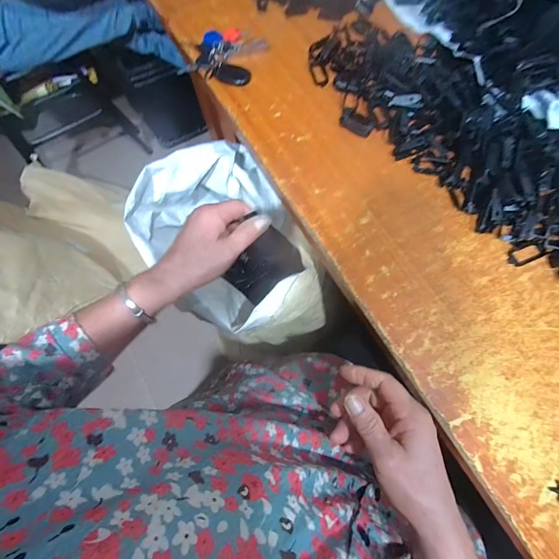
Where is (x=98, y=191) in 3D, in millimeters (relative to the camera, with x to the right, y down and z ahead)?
(-582, -284, 1018)

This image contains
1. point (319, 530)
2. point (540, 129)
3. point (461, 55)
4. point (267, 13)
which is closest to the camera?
point (319, 530)

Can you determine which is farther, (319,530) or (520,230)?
(520,230)

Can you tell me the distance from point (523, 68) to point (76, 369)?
25.81 inches

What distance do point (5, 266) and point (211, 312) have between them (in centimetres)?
62.3

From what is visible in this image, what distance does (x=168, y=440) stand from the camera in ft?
0.71

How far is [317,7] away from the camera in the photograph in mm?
549

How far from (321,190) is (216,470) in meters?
0.35

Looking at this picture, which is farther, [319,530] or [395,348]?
[395,348]

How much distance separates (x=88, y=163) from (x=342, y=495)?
1405 mm

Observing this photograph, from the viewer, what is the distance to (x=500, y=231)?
0.41 metres

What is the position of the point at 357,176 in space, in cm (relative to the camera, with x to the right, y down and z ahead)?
(11.0, -14.5, 44.6)

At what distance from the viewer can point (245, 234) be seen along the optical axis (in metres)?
0.33

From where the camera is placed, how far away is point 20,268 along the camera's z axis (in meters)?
0.74

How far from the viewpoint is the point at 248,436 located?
26.8cm

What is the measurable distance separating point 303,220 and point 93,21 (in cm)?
82.5

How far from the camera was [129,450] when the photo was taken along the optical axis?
0.19 meters

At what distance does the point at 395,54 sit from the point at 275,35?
202mm

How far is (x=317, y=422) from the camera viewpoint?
1.231 ft

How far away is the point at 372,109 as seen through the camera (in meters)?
0.47

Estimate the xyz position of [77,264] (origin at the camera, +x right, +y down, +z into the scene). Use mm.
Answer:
(-574, -43, 900)

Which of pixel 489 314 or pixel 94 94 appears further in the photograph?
pixel 94 94

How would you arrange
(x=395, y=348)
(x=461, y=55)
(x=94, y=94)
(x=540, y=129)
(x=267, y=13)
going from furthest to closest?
1. (x=94, y=94)
2. (x=267, y=13)
3. (x=461, y=55)
4. (x=540, y=129)
5. (x=395, y=348)
